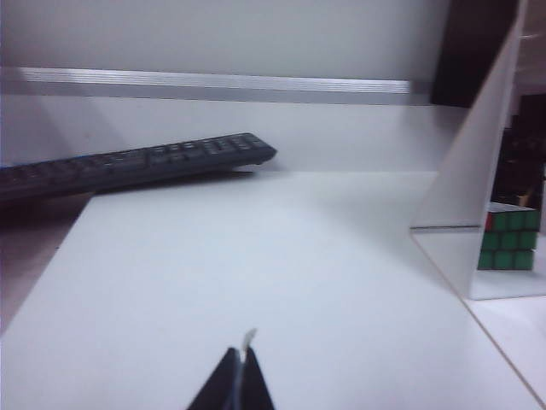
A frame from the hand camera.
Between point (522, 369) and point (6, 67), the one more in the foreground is point (522, 369).
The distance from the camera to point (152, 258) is 13.0 inches.
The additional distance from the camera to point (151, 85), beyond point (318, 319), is 10.9 inches.
